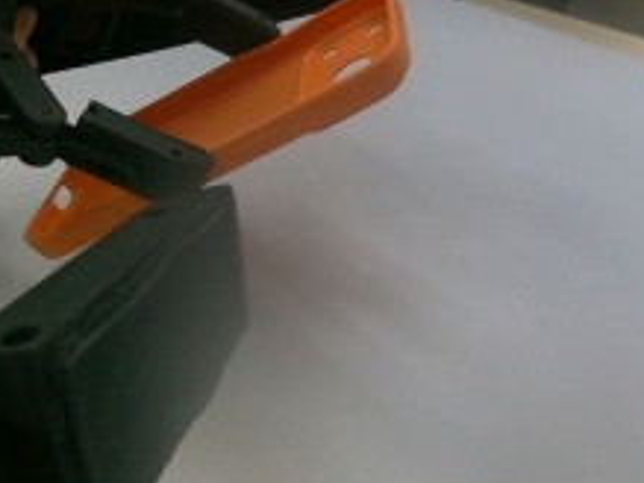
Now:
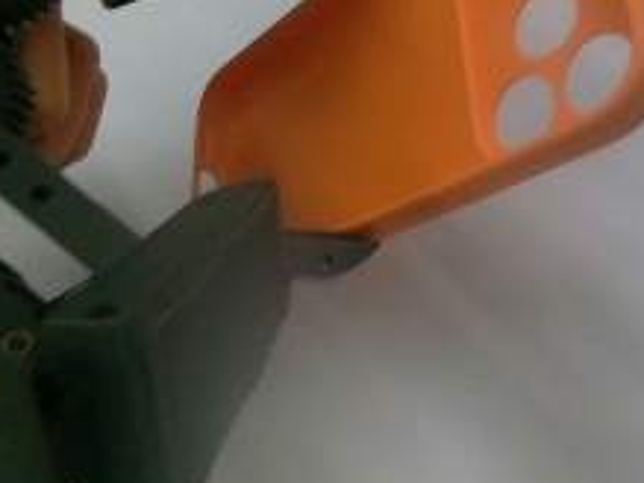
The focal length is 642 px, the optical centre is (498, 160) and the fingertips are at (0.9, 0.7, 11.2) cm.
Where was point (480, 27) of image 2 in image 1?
[312, 82]
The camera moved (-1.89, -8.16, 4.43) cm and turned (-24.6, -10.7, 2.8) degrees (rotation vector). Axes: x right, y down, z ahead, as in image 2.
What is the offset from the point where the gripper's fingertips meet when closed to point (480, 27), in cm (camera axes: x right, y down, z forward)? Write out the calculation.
Same point in image 1: (312, 82)
Lens distortion: small
Corrected for the turn = (312, 82) rotated by (24.6, 10.7, -2.8) degrees = (408, -216)
Shift in y = -216 - 27 = -243 px
Pixels from centre = -216 - 160 = -376 px
Depth = (focal length * move down - pixels from centre * move ahead) / shift = (642 * (-8.16) - (-376) * 4.43) / (-243) = (-5238.72 - (-1665.68)) / (-243) = -3573.04 / (-243) = 14.7 cm
Right of the camera = (x - centre x) * depth / focal length = (480 - 498) * 14.7 / 642 = -0.4 cm
Down from the camera = (y - centre y) * depth / focal length = (27 - 160) * 14.7 / 642 = -3.0 cm
From the fingertips = (right, down, depth) - fingertips = (-0.4, -3.0, 14.7) - (0.9, 0.7, 11.2) = (-1.3, -3.7, 3.5) cm
Would the fingertips close on that exact spot? no
